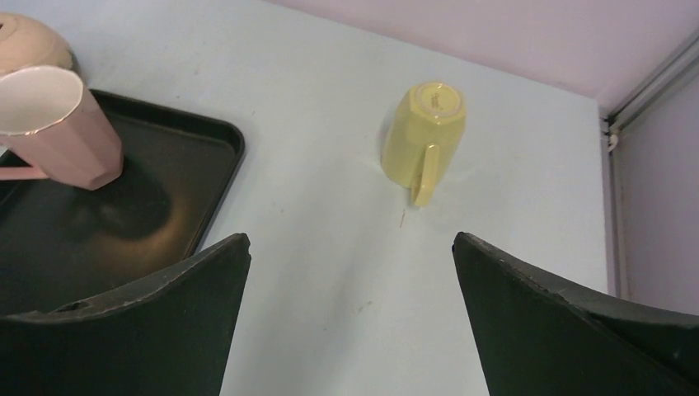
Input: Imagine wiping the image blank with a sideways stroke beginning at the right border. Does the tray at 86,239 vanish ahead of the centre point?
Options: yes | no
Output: no
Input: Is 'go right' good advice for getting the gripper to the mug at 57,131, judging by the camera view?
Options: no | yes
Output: no
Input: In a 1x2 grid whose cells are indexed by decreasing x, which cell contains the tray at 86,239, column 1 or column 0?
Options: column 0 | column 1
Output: column 1
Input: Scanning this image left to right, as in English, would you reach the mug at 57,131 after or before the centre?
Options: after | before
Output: before
